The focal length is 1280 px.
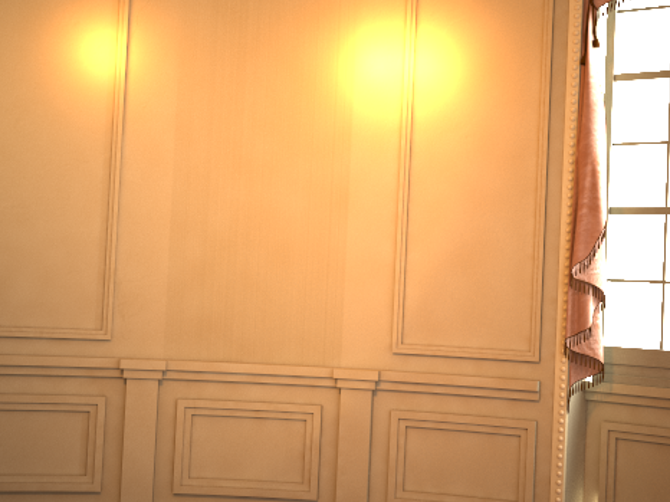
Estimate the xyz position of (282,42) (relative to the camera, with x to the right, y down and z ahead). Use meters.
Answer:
(-0.25, -1.00, 6.11)

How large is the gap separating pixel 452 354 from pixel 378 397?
0.41 m

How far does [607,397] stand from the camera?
5.82 meters

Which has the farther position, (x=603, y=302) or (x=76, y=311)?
(x=76, y=311)

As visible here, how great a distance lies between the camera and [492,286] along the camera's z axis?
585cm

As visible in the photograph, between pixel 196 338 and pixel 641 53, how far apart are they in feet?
8.10

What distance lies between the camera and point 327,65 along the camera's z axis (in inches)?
240

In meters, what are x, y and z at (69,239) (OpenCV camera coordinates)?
(-1.24, -0.05, 6.01)

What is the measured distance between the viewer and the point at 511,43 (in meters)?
5.87

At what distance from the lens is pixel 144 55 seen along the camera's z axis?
6.09 meters

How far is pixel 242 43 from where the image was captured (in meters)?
6.12

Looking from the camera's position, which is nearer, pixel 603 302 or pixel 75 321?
pixel 603 302

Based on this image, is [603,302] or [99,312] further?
[99,312]

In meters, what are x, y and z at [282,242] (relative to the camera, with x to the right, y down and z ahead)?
(-0.25, -0.04, 6.08)

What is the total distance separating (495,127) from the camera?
5.88 meters

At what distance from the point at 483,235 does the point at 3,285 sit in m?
2.23

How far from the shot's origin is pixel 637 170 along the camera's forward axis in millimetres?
5809

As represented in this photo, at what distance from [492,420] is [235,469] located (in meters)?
1.25

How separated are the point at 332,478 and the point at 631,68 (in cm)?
237

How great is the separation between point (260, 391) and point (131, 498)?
30.5 inches

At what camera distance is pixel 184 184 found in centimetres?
609
